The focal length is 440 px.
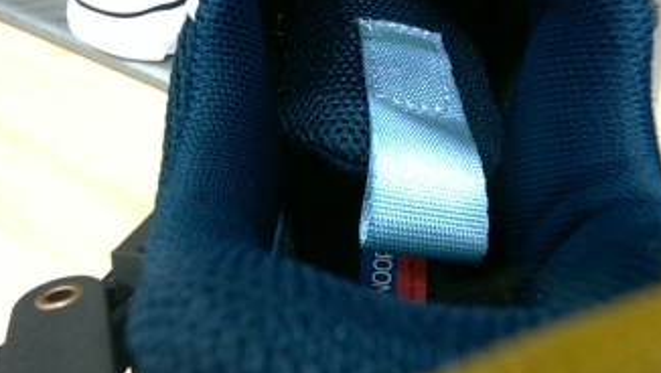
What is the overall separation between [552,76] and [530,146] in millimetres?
12

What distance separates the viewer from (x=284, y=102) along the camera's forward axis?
7.7cm

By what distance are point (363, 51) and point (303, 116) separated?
0.054 ft

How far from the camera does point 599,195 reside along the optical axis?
0.061 meters

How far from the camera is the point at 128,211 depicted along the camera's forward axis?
0.201m

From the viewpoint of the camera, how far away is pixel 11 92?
0.235 metres

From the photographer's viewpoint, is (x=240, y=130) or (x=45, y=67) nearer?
(x=240, y=130)

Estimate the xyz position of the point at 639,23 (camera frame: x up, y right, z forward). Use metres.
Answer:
(0.024, 0.045, 0.060)

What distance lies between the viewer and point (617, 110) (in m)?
0.062

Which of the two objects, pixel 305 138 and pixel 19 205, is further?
pixel 19 205

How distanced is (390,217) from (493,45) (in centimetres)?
4.5

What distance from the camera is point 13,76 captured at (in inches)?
9.46

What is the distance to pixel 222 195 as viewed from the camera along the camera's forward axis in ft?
0.212

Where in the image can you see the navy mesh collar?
(224, 179)

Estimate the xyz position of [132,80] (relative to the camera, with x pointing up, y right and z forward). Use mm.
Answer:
(57, -105, 237)

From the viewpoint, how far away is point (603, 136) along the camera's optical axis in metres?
0.062

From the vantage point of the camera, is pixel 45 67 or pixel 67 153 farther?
pixel 45 67

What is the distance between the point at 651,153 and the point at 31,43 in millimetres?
297
